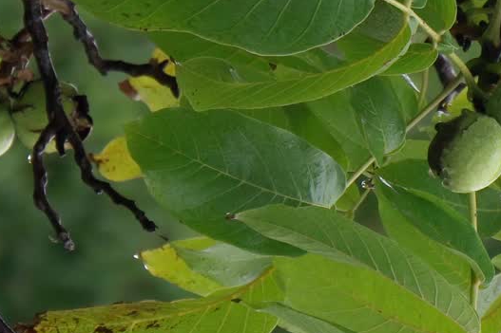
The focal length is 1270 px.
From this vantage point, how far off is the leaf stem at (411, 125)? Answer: 62.7 centimetres
